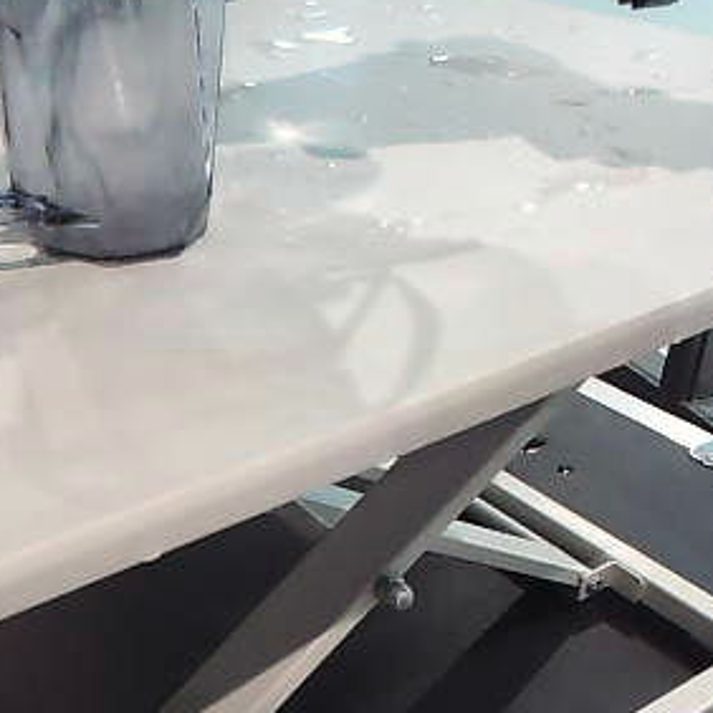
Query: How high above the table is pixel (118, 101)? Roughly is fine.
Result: Approx. 5 cm.
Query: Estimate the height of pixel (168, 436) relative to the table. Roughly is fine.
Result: Approx. 0 cm.
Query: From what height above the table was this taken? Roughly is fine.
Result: Approx. 15 cm.
